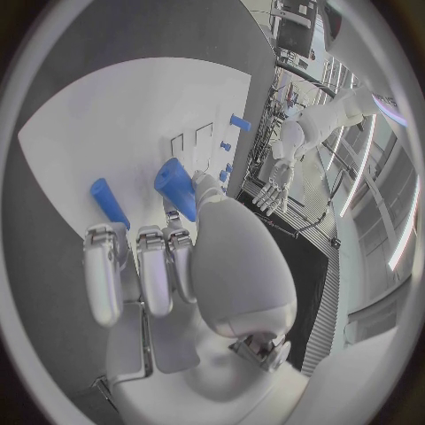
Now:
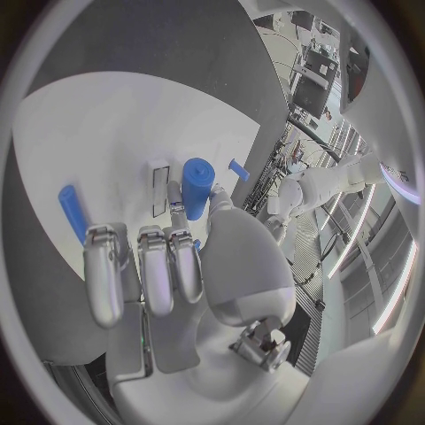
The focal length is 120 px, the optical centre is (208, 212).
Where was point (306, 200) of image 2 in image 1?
[308, 138]
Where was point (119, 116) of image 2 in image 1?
[133, 101]
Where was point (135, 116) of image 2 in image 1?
[146, 97]
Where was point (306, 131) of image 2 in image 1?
[297, 72]
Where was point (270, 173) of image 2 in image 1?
[268, 122]
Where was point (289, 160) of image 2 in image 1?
[284, 105]
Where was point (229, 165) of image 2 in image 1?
[230, 120]
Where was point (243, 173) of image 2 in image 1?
[245, 124]
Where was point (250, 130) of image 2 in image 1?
[242, 83]
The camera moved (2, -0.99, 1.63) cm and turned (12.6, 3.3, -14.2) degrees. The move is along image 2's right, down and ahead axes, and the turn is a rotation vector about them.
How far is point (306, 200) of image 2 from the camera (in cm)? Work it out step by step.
Same point in image 1: (308, 138)
Lens distortion: too large to triangulate
Depth ≈ 30.4 cm
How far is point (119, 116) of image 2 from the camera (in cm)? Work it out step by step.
Same point in image 1: (133, 101)
Lens distortion: too large to triangulate
Depth ≈ 6.4 cm
